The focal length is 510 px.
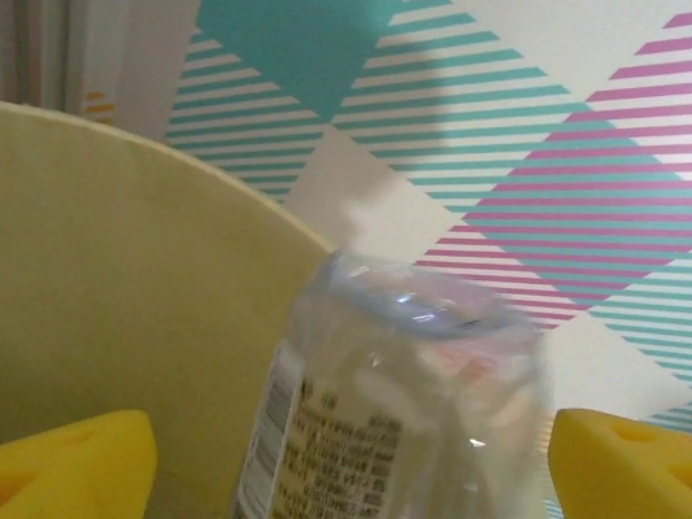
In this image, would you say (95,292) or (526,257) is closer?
(95,292)

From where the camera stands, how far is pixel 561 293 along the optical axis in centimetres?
28.2

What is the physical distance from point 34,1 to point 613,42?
0.916ft

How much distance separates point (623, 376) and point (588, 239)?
10.5 centimetres

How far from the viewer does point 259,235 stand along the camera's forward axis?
166mm

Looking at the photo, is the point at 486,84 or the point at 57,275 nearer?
the point at 57,275

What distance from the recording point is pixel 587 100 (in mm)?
211

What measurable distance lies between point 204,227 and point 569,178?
0.168 meters

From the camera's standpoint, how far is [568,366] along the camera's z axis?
316 millimetres

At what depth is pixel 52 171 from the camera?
0.154 meters

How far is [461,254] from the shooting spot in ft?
0.961

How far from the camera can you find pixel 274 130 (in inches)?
11.29

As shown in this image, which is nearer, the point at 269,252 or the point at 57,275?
the point at 269,252

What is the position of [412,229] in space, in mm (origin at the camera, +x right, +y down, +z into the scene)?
(38, -18, 295)

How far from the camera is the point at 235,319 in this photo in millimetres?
195

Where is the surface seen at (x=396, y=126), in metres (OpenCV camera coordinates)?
(0.025, -0.067, 0.254)

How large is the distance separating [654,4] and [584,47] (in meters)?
0.026
